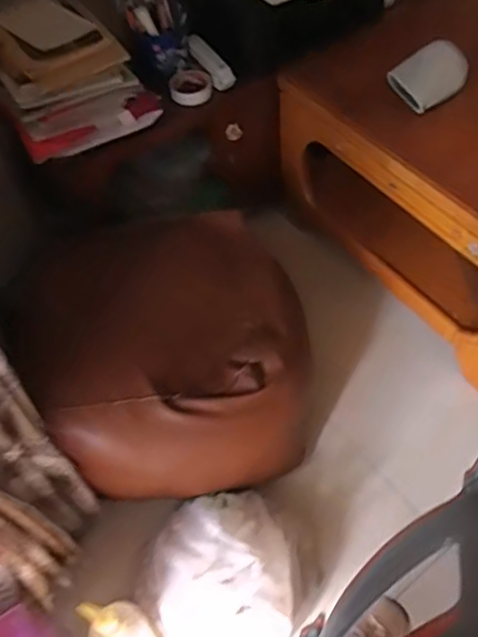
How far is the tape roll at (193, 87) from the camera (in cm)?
138.2
